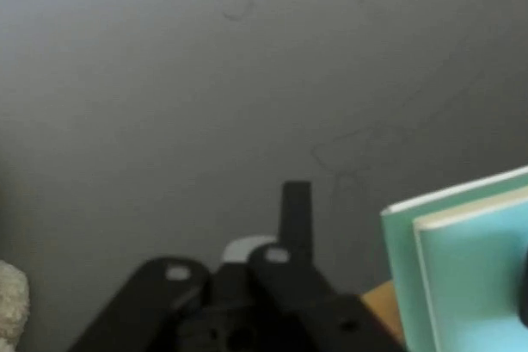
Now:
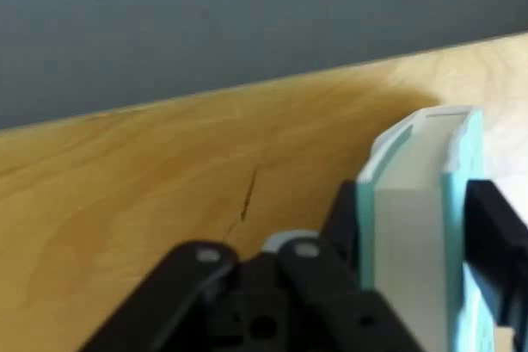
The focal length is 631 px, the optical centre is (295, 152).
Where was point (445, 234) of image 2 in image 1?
moved
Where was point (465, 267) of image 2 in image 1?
moved
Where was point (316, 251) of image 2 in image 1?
on the gripper
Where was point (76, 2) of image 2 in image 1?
[213, 31]
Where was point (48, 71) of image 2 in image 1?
[203, 121]
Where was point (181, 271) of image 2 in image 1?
on the gripper
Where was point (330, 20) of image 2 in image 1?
out of view
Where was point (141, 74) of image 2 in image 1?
[305, 94]
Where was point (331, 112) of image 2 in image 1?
out of view
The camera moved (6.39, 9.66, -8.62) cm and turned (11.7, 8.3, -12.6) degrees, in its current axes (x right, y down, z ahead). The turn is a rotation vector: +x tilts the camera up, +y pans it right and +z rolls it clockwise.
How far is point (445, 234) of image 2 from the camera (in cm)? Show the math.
In image 1: it moved, so can't triangulate
Estimated depth ~ 15.4 cm
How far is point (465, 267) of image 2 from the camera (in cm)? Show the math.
In image 1: it moved, so can't triangulate
Estimated depth ~ 15.6 cm
